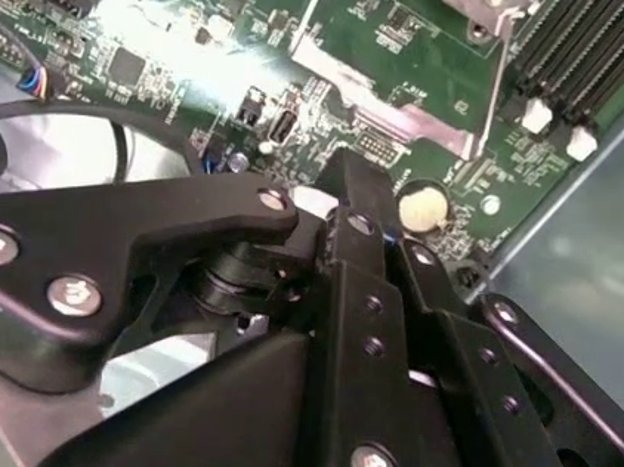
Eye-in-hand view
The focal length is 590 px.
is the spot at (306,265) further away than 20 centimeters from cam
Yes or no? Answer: No
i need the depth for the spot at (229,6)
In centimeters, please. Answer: The depth is 19.8 centimeters.
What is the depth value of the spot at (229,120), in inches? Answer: Around 8.7 inches.
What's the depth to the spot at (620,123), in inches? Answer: Maybe 8.4 inches.
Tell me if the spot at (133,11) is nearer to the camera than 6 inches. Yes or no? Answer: No
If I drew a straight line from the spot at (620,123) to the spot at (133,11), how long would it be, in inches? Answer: Straight line: 7.1 inches.
